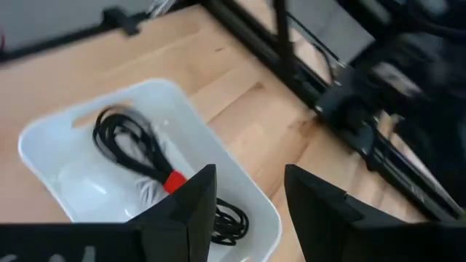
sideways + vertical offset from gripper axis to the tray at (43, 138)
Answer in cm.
Go 20.5 cm to the left and 3.5 cm down.
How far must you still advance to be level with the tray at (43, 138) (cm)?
That'd be 12.6 cm.
